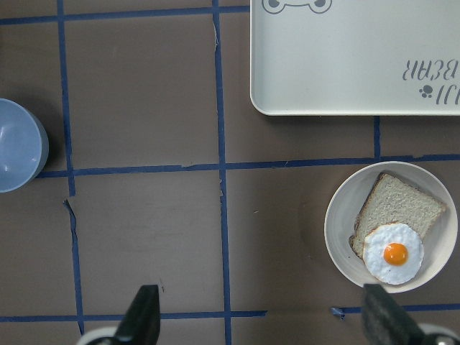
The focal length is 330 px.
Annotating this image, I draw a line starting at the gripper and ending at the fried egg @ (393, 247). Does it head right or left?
Right.
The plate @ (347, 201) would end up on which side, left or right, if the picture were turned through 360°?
Right.
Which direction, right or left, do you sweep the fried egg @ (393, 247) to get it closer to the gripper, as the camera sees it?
Left.
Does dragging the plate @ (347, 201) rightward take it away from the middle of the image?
Yes.
